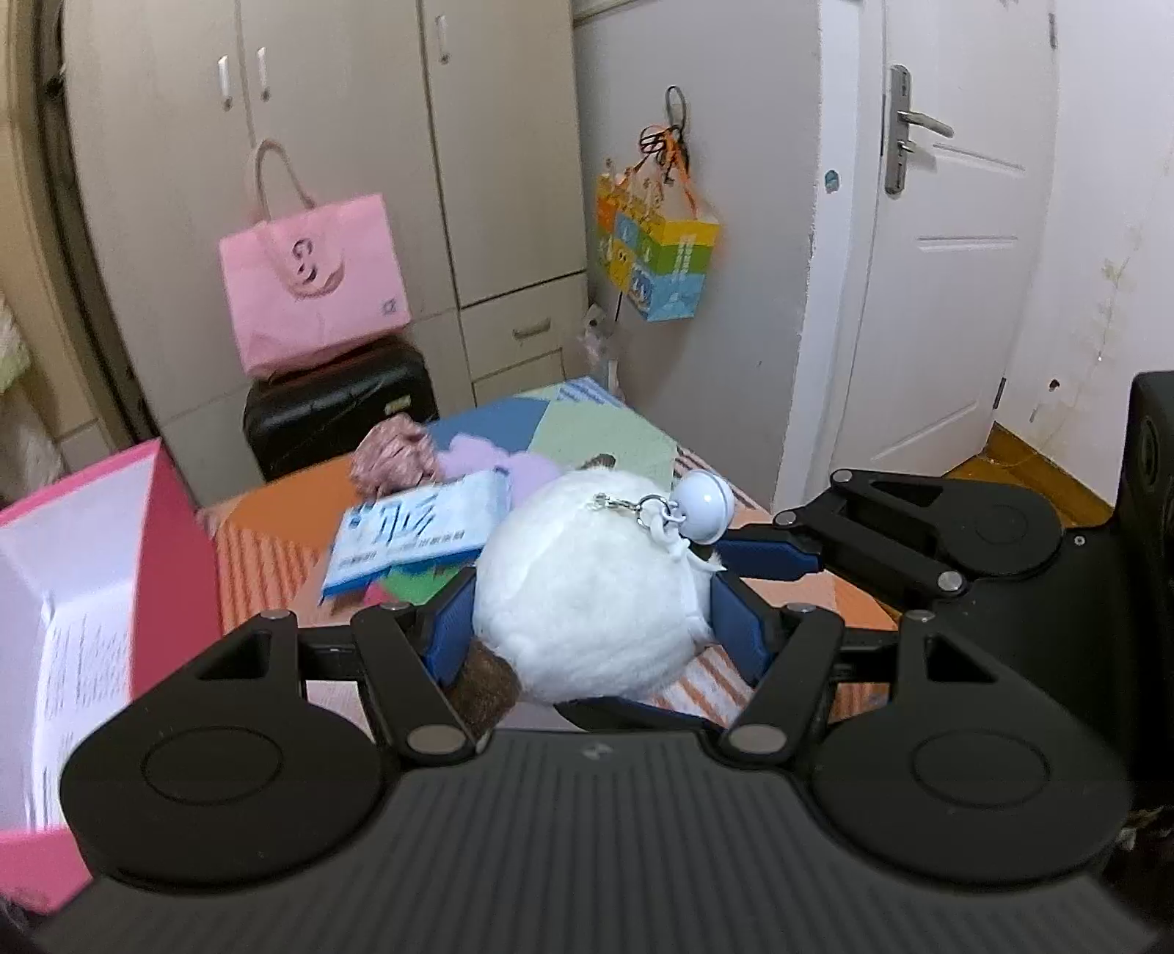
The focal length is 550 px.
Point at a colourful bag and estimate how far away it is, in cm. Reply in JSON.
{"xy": [658, 230], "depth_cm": 84.4}
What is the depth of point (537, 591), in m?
0.13
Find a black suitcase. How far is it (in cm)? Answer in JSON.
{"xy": [303, 419], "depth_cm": 82.7}
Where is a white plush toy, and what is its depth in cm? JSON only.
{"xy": [593, 597], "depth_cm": 13.1}
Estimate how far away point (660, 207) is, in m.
0.85
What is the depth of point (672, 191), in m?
0.87
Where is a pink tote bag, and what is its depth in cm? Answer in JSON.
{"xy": [312, 282], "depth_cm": 82.2}
